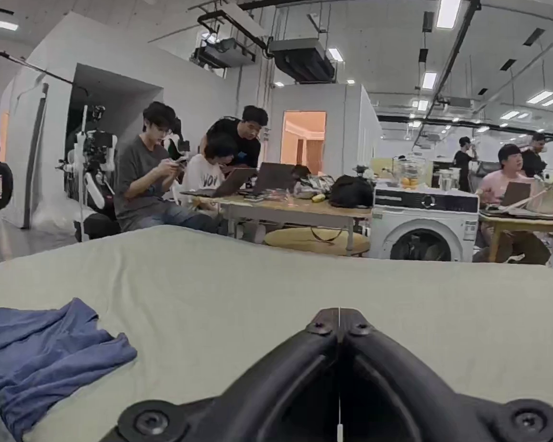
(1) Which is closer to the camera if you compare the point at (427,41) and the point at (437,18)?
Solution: point at (437,18)
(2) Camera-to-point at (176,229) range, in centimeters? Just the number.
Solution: 140
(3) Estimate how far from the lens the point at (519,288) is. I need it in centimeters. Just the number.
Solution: 64
